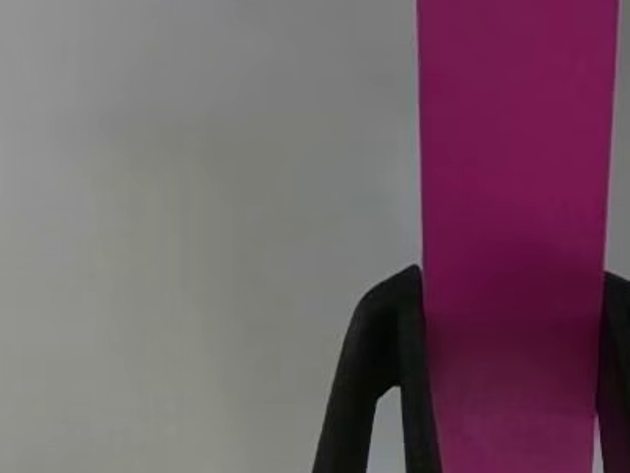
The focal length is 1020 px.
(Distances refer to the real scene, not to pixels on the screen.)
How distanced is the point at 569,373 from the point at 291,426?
5.2cm

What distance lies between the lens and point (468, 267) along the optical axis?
11.3 cm

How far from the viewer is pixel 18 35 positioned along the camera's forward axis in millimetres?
144

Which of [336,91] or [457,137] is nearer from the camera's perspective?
[457,137]

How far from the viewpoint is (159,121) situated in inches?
5.73

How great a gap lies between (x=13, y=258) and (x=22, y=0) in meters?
0.04

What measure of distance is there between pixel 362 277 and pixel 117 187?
0.120 feet

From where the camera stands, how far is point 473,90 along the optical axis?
108 millimetres

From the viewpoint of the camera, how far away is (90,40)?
14.4 centimetres

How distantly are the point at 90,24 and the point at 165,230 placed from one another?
0.095ft

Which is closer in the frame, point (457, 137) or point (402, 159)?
point (457, 137)

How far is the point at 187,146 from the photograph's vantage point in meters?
0.15

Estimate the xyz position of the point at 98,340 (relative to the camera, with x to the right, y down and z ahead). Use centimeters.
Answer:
(-3.1, 1.5, 15.2)

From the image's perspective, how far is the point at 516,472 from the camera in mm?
119

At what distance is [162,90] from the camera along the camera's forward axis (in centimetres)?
14.5

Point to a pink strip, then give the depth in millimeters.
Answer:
(519, 261), 112 millimeters

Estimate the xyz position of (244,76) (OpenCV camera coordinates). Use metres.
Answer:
(-0.009, -0.021, 0.144)
